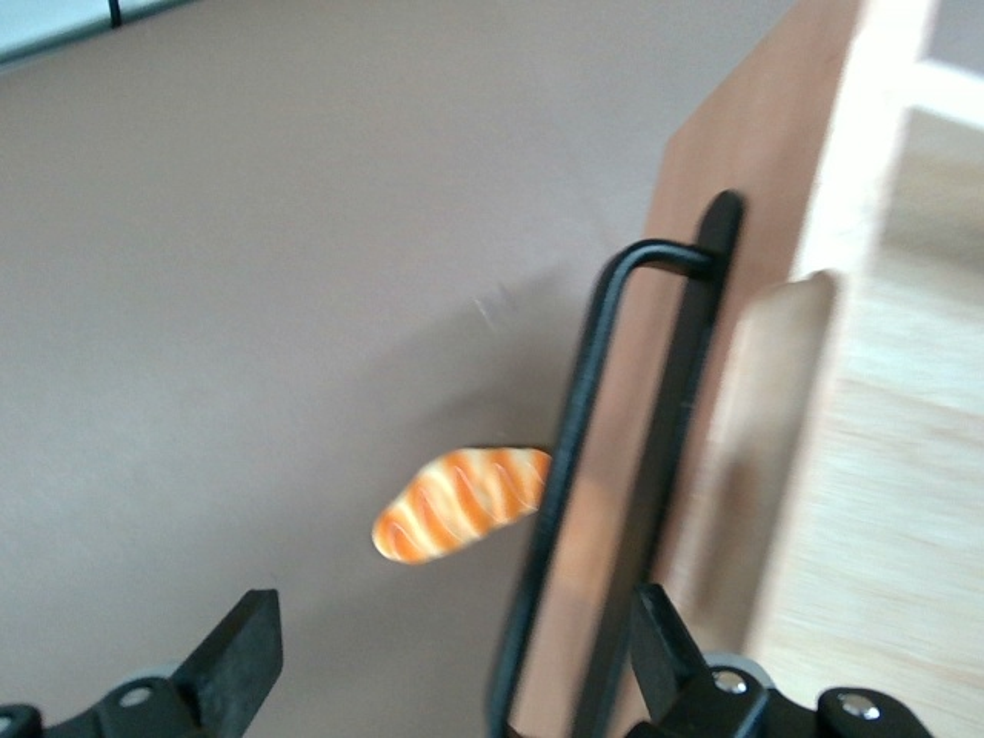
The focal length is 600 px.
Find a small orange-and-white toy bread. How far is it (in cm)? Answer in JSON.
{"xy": [458, 503], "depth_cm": 39.7}
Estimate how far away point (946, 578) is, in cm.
24.4
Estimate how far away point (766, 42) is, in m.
0.197
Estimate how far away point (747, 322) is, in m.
0.155
